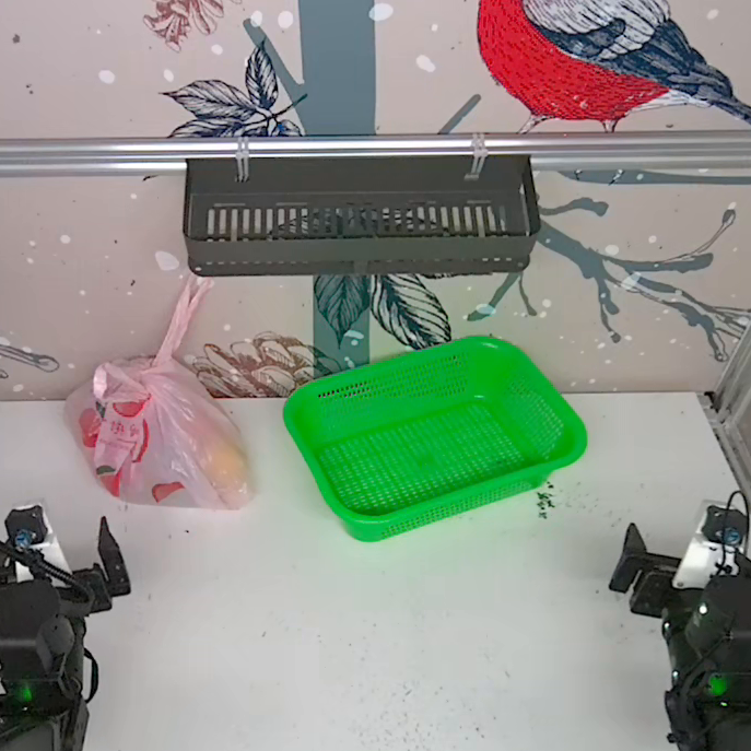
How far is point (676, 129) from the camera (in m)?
0.97
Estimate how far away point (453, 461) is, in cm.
117.4
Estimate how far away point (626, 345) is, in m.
1.23
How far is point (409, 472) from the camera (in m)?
1.16
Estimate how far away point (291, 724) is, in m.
0.91
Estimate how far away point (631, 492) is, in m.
1.15
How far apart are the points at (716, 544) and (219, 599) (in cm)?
61.0
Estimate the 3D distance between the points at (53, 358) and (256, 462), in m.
0.37
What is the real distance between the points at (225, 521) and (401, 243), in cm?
45.2
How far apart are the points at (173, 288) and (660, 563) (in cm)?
73.1
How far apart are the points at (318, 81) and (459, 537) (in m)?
0.60
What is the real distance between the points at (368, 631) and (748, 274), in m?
0.74
